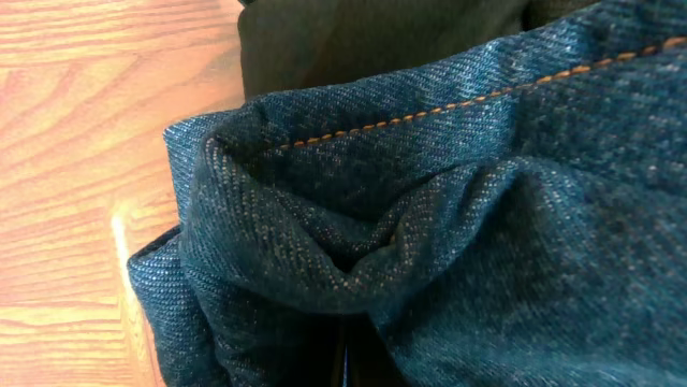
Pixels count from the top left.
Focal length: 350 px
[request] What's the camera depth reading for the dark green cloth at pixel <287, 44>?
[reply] about 0.151 m
